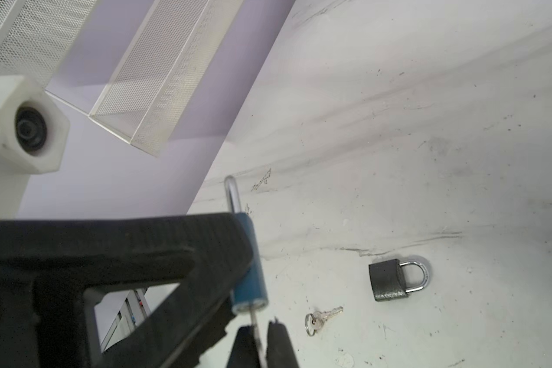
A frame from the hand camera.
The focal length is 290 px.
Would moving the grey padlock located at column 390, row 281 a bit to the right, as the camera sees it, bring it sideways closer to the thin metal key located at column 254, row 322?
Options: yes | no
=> no
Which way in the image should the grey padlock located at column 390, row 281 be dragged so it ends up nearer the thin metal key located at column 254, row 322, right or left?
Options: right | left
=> left
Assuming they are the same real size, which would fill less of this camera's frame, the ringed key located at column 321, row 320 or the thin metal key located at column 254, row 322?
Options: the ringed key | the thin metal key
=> the ringed key
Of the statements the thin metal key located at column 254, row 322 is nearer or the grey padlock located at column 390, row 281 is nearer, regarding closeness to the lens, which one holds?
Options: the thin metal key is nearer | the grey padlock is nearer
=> the thin metal key is nearer
